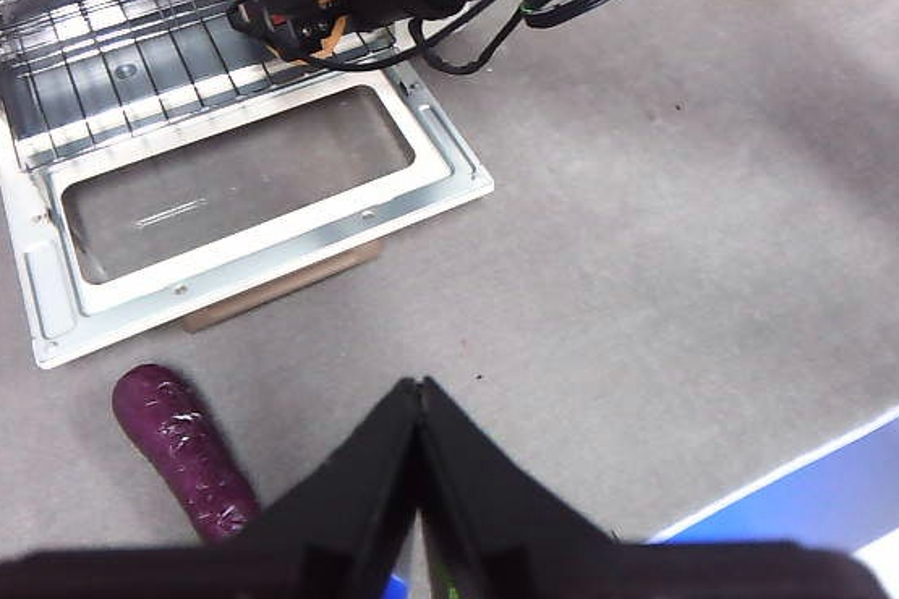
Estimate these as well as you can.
From the camera's perspective, if the gripper moves sideways to knock the purple eggplant aside, is the gripper side farthest from the purple eggplant its left or right? -> Right
If I pad the canvas so the purple eggplant ends up centred, which side needs the extra padding, right or left? -> Left
